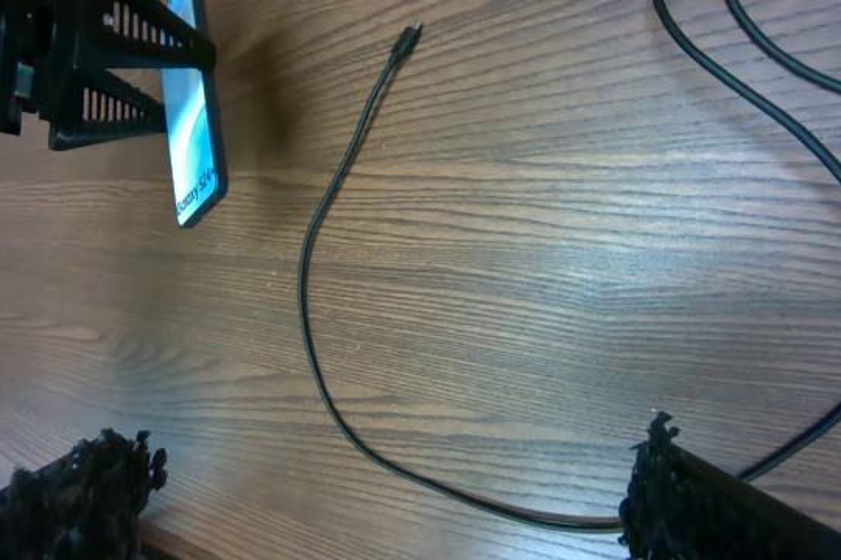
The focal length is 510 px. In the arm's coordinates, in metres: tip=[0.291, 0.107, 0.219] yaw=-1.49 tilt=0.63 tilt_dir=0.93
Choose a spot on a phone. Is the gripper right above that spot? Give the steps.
Phone: at (195, 137)
Spot straight below the gripper: (580, 327)
Error right in the image ≈ -0.210 m
Error up in the image ≈ 0.114 m
Image right, in the arm's axes = (cos(yaw), sin(yaw)) = (cos(-1.49), sin(-1.49)) = (0.081, -0.997)
Image up, in the arm's axes = (-sin(yaw), cos(yaw)) = (0.997, 0.081)
Move = error right · image right + error up · image up = -0.210 · (0.081, -0.997) + 0.114 · (0.997, 0.081) = (0.097, 0.219) m
Goal = tip + move = (0.291, 0.107) + (0.097, 0.219) = (0.388, 0.326) m
Distance to move = √(0.097² + 0.219²) = 0.240 m
Lined up (within 0.02 m)? 0.240 ≥ 0.02, so no
